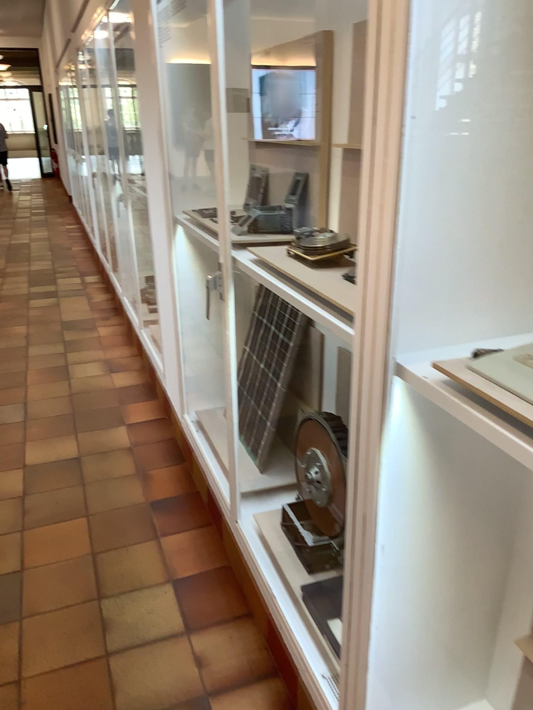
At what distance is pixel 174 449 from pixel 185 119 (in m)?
1.55

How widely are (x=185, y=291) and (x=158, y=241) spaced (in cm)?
35

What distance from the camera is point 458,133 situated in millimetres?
926

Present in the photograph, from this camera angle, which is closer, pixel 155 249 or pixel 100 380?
pixel 155 249

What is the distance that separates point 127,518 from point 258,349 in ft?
2.91

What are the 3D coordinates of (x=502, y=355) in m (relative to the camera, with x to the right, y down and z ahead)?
(0.38, 0.01, 0.94)

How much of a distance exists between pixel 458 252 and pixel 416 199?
5.2 inches

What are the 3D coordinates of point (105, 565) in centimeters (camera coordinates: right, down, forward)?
(-59, 81, 219)

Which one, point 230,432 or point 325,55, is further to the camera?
point 230,432

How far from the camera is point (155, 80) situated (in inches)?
101

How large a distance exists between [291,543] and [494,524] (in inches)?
34.1

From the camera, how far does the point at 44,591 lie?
81.7 inches

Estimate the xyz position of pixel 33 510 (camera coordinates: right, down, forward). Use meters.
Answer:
(-0.98, 0.69, 2.50)

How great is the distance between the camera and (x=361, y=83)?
1.20 meters

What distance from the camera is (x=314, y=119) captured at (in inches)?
73.6

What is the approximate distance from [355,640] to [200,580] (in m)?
0.98

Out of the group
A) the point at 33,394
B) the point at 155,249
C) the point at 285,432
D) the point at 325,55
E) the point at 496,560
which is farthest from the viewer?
the point at 33,394

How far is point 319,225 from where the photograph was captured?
1908mm

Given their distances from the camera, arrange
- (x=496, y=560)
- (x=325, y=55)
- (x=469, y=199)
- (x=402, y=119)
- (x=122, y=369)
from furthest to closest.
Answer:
(x=122, y=369), (x=325, y=55), (x=496, y=560), (x=469, y=199), (x=402, y=119)

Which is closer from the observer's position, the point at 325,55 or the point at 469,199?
the point at 469,199

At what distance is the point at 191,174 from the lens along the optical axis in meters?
2.63

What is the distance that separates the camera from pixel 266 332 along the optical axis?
2418 millimetres

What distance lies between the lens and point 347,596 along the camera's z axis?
122 cm
